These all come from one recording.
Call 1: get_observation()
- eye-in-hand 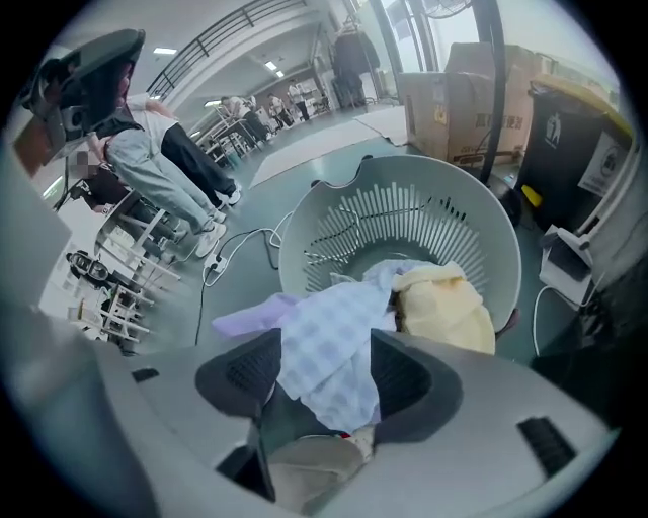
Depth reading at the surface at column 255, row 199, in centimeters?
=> roughly 115.2 cm
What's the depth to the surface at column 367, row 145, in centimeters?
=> roughly 102.6 cm
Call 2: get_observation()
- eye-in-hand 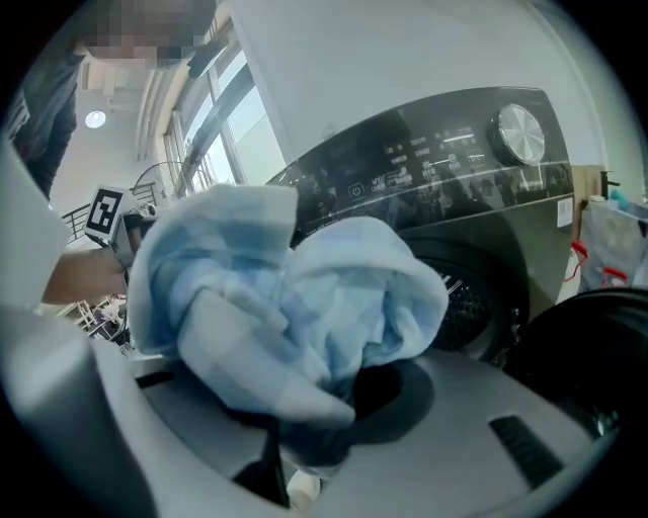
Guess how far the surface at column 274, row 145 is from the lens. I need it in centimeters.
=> roughly 130.6 cm
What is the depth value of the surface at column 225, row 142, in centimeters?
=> roughly 147.1 cm
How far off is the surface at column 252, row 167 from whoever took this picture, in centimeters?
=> roughly 153.9 cm
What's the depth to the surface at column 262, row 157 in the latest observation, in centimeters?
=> roughly 141.9 cm
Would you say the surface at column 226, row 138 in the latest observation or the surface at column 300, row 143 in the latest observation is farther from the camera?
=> the surface at column 226, row 138 in the latest observation
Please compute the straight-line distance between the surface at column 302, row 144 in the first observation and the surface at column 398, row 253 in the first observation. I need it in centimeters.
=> roughly 191.3 cm
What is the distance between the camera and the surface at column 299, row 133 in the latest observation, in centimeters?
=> roughly 86.1 cm
